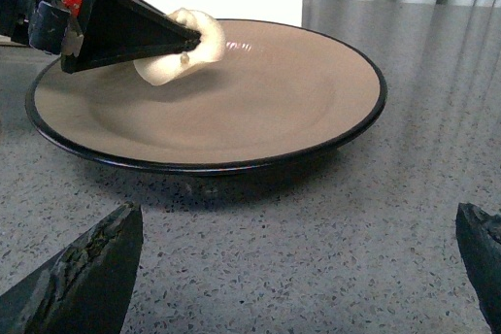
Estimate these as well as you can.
Left or right: which way must the jaws travel to line up with the beige plate located at (290, 93)?
Answer: right
What forward distance along the approach axis separates the fingertips from the beige plate located at (290, 93) (cm)? No need to be exact.
Answer: about 19 centimeters
